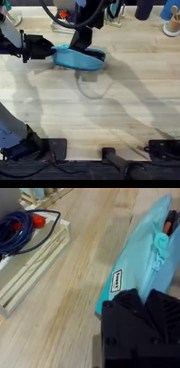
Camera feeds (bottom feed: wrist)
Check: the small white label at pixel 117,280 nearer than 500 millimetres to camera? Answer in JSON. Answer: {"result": true}
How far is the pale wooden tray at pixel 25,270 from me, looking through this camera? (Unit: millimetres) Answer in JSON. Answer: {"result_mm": 284}
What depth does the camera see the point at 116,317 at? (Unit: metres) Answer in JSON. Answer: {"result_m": 0.127}
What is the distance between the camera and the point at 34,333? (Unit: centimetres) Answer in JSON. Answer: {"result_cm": 25.6}
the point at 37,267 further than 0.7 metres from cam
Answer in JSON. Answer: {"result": false}
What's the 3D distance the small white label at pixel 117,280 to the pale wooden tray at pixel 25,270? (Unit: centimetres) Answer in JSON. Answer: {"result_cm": 14.4}
